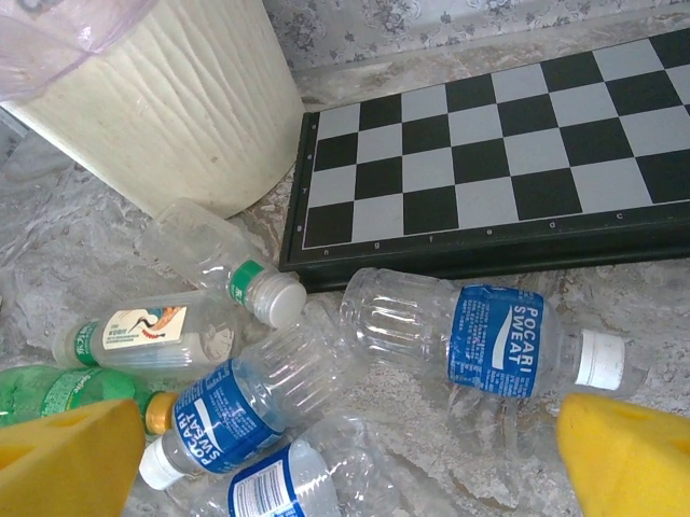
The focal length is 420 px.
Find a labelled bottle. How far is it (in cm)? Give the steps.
Position in the image: (205, 247)
Edge pixels: (211, 289), (246, 236)
Size in the image = √((246 − 211)² + (289 − 236)²) = 64 px
Physical size ≈ 5.2 cm
Distance = focal length × physical size ÷ size in the image = 420 × 5.2 ÷ 64 = 34.1 cm
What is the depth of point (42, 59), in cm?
25.8
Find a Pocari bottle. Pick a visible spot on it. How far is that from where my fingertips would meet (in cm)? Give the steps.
Where the fingertips would meet: at (351, 418), depth ≈ 9.3 cm
Pocari bottle: at (235, 411), depth ≈ 25.6 cm
Forward = object depth − fingertip depth = 25.6 − 9.3 = 16.3 cm
Right of the fingertips ≈ -6.9 cm
Down from the fingertips ≈ 5.8 cm
Straight-line distance = √(forward² + right² + down²) = √(16.3² + (-6.9)² + 5.8²) = 18.6 cm
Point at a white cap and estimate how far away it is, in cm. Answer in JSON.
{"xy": [156, 471], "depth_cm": 26.9}
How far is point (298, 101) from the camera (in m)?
0.44
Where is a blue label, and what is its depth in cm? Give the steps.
Position in the image: (497, 325)
Edge pixels: (488, 392), (501, 288)
Size in the image = √((501 − 488)² + (392 − 288)²) = 105 px
Physical size ≈ 6.0 cm
Distance = focal length × physical size ÷ size in the image = 420 × 6.0 ÷ 105 = 24.0 cm
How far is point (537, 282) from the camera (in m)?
0.30
